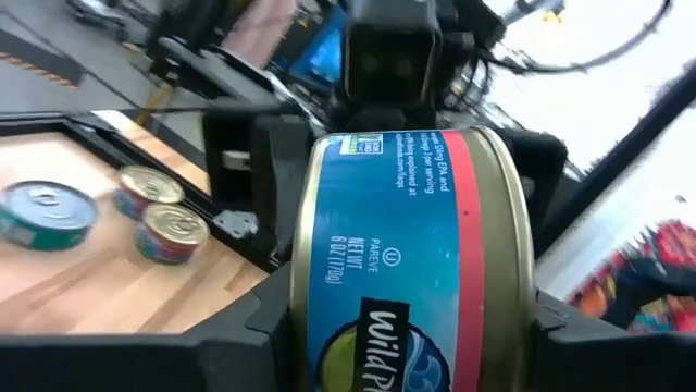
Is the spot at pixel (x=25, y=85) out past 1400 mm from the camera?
Yes.
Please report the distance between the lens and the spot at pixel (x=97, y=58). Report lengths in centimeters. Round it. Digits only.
300
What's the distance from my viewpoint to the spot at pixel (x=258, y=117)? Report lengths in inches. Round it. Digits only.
7
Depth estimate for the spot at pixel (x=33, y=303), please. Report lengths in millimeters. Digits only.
328
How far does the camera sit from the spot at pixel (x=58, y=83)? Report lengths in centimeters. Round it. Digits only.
232
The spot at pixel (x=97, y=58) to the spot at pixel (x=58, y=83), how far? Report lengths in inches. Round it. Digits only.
33
